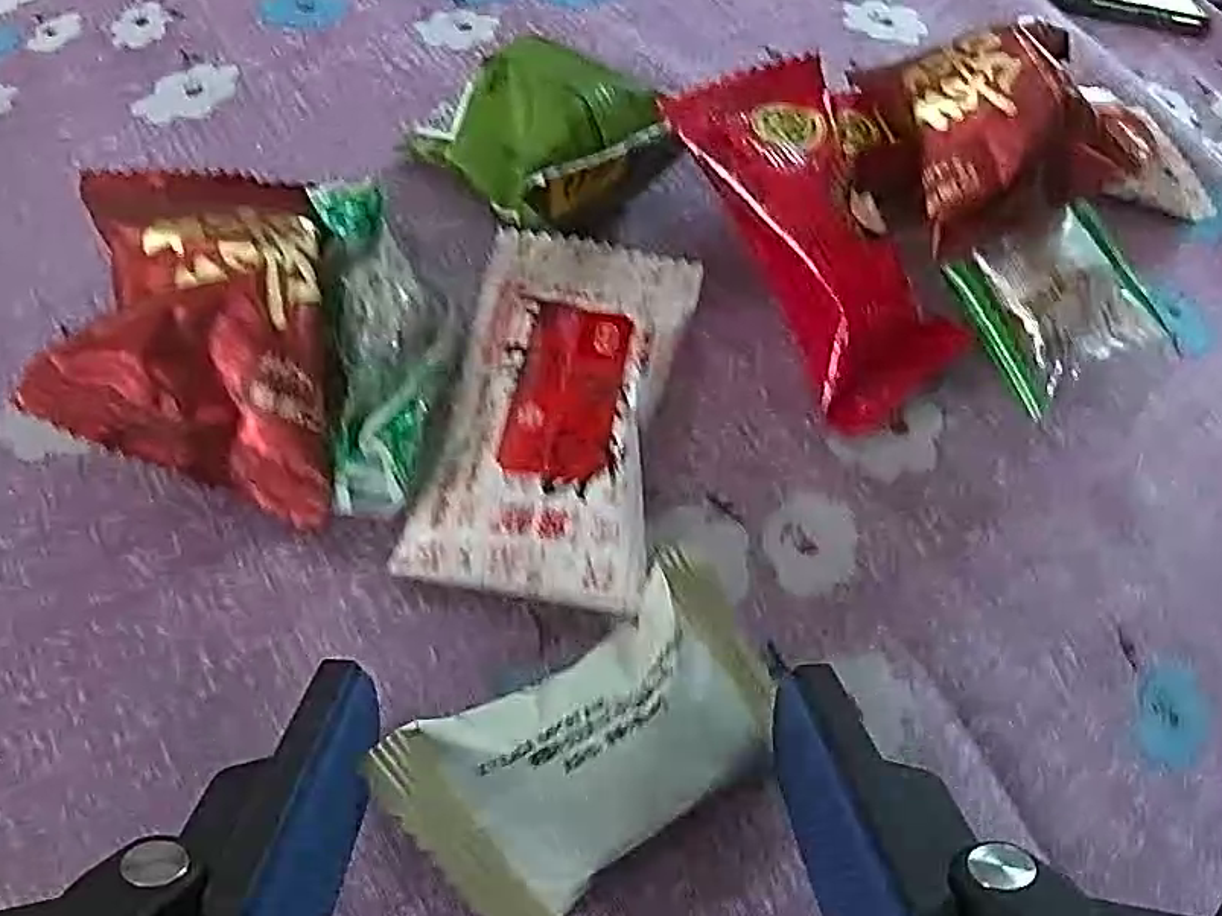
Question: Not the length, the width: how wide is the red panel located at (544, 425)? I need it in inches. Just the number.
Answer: 0.7

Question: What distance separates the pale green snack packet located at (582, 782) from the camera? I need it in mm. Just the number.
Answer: 113

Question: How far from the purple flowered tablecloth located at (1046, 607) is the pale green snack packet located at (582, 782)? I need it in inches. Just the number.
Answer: 3.4

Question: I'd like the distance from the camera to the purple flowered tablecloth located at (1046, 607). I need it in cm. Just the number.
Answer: 14.2

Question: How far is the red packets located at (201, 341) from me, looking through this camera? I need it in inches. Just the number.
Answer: 5.3

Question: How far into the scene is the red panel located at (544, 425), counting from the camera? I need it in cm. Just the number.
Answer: 14.5

